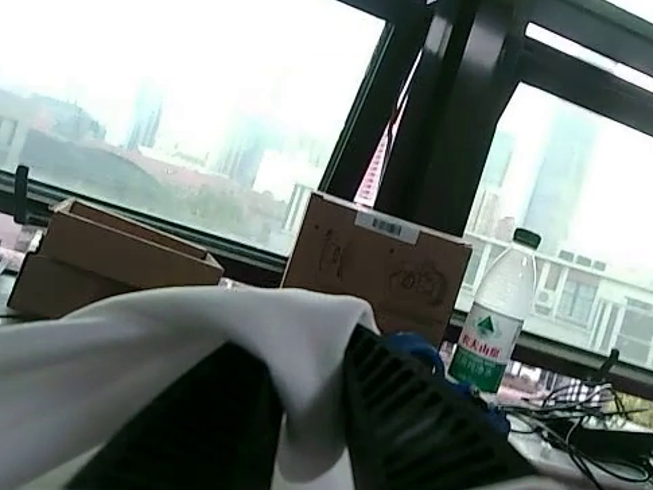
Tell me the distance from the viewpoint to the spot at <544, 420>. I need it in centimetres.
74.2 cm.
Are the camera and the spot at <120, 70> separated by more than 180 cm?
Nope.
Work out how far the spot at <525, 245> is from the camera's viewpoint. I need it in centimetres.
74.4 cm.
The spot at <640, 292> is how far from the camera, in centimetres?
115.8 cm.
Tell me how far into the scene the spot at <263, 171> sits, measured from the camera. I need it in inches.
40.0 in.
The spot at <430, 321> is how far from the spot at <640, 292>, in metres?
0.680 m.
